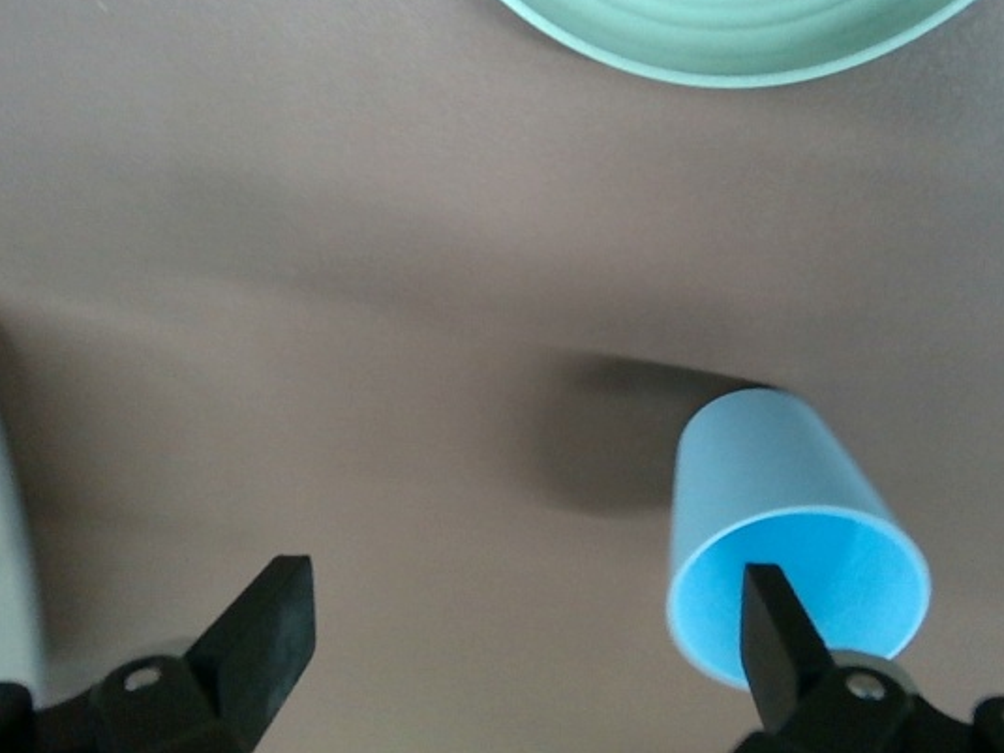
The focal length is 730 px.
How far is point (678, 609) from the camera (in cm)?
22.6
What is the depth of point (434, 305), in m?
0.267
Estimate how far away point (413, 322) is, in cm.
27.0
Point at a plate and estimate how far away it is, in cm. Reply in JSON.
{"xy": [738, 17], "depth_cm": 21.1}
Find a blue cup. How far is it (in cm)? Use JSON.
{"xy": [766, 494], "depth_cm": 21.3}
